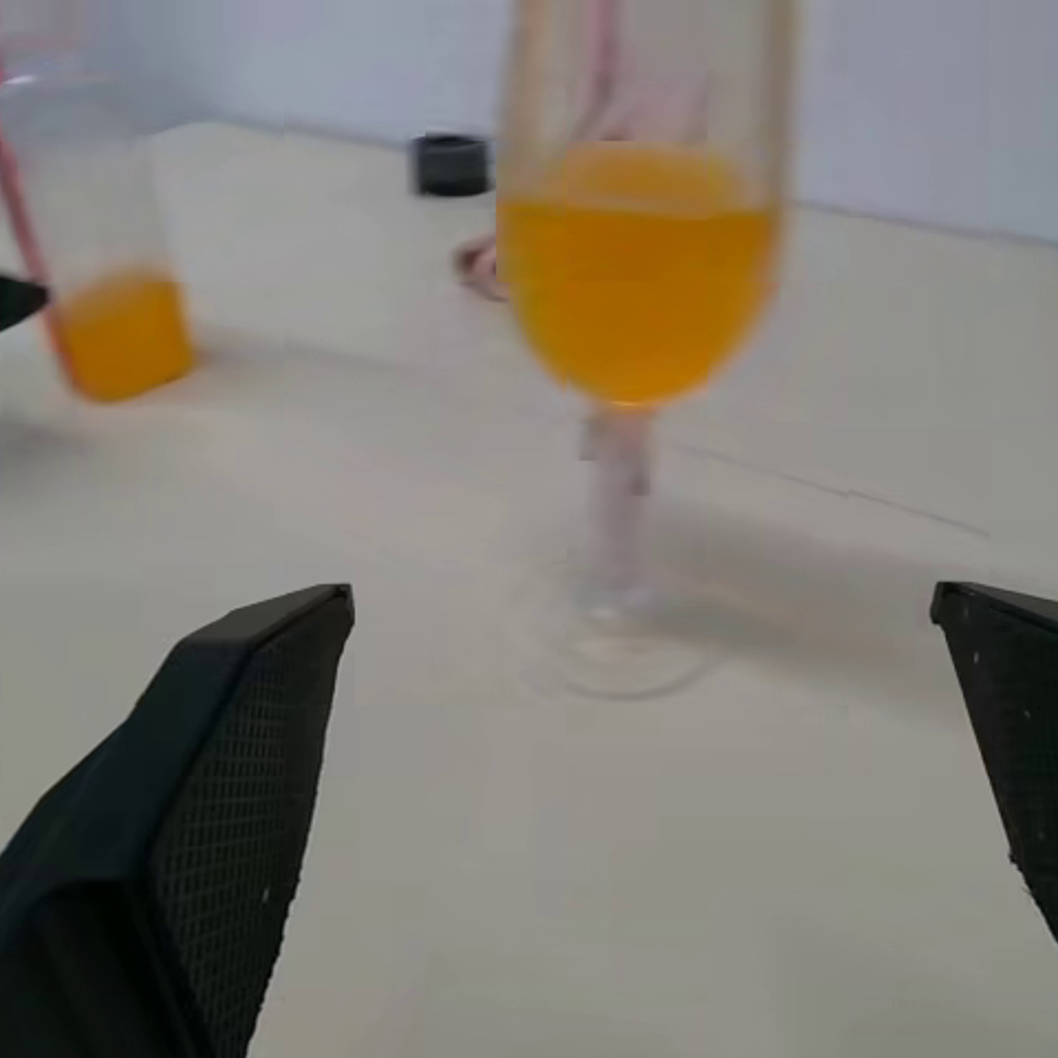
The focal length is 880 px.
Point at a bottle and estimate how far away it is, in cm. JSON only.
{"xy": [69, 155], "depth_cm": 35.2}
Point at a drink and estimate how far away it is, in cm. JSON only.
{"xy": [122, 336], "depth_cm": 39.5}
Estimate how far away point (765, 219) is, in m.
0.21
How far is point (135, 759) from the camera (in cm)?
6.3
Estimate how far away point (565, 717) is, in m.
0.25
